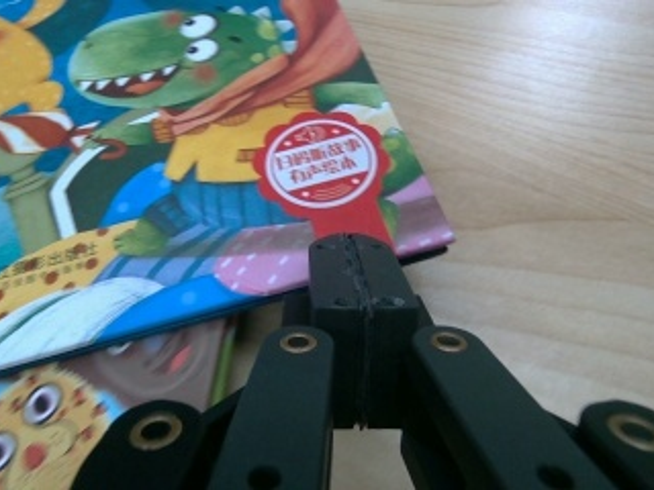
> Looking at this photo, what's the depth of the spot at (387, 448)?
approximately 0.117 m
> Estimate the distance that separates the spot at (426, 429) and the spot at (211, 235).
approximately 0.074 m
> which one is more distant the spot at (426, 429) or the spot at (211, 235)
the spot at (211, 235)
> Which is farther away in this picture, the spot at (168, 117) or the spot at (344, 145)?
the spot at (168, 117)
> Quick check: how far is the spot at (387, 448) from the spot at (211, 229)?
approximately 0.074 m
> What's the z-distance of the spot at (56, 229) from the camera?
approximately 0.120 m
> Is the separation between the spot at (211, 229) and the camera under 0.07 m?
no
